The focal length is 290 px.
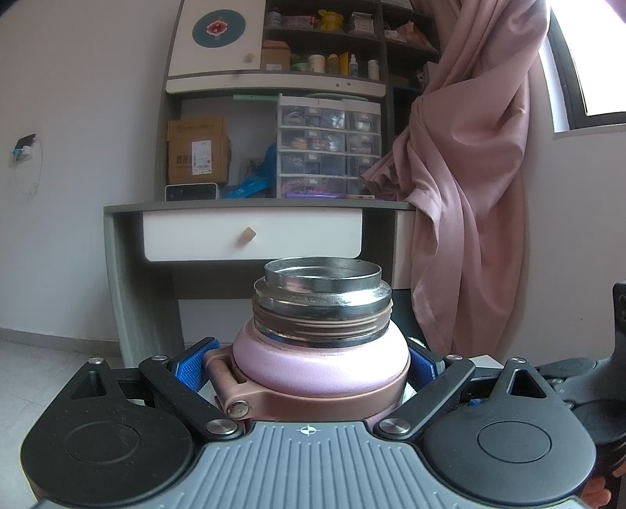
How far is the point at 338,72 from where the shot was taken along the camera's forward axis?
3.410ft

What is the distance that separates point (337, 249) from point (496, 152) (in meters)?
0.55

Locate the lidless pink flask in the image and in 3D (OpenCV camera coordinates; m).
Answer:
(321, 352), at (0.002, 0.027, 0.092)

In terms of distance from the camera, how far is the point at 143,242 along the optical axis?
2.417 ft

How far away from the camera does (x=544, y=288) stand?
65.3 centimetres

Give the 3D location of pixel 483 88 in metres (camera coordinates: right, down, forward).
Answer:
(0.501, -0.539, 0.657)

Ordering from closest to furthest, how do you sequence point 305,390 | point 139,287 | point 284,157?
point 305,390 < point 139,287 < point 284,157

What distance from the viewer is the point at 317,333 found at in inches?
3.65

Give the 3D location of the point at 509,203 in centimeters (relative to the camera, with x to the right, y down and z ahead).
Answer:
(57.5, -19.6, 72.8)

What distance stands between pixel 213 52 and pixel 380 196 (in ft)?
2.97

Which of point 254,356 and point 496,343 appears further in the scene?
point 496,343

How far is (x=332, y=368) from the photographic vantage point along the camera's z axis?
8.9 centimetres

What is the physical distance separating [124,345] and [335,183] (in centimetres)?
90.7

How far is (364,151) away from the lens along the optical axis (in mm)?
1045

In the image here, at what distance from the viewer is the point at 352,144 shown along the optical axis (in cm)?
103.4

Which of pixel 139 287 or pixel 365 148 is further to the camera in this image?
pixel 365 148

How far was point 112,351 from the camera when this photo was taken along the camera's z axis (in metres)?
1.27

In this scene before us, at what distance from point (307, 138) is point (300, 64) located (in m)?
0.39
